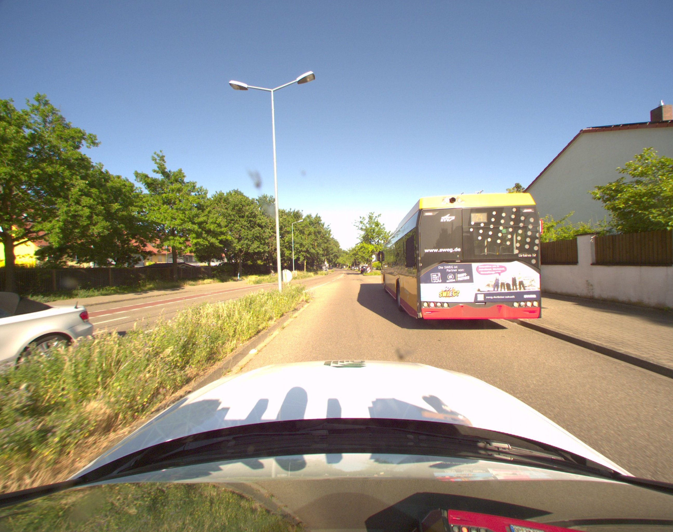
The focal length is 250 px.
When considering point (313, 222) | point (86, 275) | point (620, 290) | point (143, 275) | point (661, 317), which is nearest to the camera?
point (661, 317)

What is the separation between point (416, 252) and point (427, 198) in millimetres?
1172

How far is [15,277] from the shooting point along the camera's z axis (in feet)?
48.9

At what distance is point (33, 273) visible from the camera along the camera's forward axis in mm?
16812

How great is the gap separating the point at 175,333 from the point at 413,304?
471cm

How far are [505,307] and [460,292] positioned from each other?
0.94 meters

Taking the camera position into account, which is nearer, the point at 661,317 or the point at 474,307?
the point at 474,307

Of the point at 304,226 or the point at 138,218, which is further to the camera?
the point at 304,226

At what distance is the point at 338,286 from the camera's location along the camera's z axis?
19751 millimetres

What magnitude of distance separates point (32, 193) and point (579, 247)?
1023 inches

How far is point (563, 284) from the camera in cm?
947

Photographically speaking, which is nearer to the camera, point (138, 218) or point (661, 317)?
point (661, 317)

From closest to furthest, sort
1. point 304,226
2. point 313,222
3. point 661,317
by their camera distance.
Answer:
1. point 661,317
2. point 313,222
3. point 304,226

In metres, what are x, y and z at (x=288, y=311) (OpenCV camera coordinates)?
(-1.67, 1.47, 7.91)

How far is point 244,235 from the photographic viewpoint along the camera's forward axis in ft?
121

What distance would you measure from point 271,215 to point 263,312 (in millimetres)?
44921

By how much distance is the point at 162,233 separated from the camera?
2556 centimetres

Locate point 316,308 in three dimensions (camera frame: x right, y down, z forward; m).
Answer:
(-0.91, 1.62, 9.43)

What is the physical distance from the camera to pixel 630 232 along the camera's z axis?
7357 mm

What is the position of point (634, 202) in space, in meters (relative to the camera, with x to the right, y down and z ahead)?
(7.81, -1.64, 6.70)

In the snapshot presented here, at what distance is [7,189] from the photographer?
13505mm

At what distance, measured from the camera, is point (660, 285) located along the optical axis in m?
6.46

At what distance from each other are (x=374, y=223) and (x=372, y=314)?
34.6 meters
